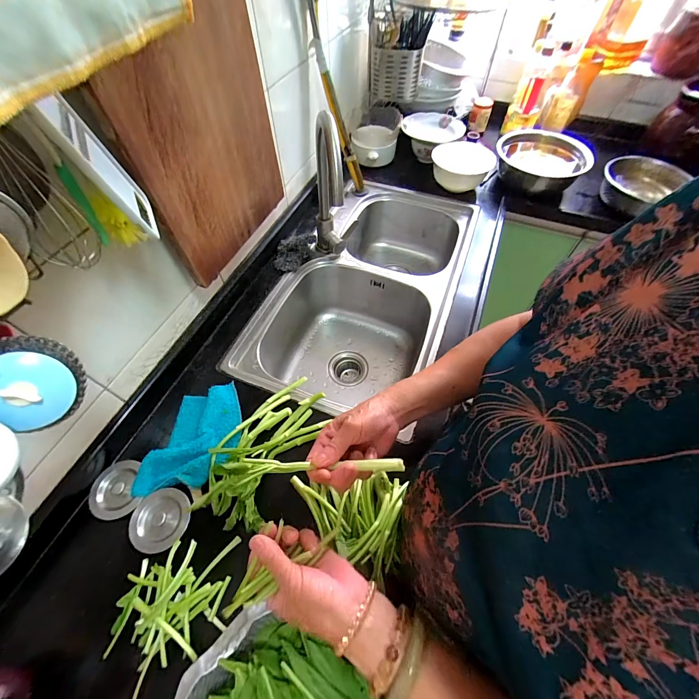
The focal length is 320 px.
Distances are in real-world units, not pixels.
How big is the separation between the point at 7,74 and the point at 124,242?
0.23m

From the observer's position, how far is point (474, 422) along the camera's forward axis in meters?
0.25

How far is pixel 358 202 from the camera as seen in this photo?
1.04 metres

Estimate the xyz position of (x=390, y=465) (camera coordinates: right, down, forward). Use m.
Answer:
(0.045, 0.129, 0.358)

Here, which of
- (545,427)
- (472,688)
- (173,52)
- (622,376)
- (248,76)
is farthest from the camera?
(248,76)

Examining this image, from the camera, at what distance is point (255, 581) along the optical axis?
0.33 metres

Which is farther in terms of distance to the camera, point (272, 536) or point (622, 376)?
point (272, 536)

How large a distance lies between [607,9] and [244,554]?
1816 millimetres

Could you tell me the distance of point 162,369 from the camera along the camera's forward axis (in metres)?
0.63

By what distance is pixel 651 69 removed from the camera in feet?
3.78

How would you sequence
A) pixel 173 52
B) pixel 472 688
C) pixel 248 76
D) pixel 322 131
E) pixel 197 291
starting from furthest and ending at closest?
pixel 197 291
pixel 322 131
pixel 248 76
pixel 173 52
pixel 472 688

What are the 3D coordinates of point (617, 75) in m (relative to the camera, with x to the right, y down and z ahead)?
(0.956, -0.977, 1.152)

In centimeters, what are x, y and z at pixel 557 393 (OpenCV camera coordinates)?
(13.2, 2.8, 20.5)

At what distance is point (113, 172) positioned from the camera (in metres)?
0.39

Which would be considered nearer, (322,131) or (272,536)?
(272,536)

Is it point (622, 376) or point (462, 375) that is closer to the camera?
point (622, 376)

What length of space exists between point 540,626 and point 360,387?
2.350ft

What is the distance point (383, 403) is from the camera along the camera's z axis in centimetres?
40.4

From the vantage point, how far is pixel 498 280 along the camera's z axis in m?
1.25

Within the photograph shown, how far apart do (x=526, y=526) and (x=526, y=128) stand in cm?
136.9

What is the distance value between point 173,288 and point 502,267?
1107mm

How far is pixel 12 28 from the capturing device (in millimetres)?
202
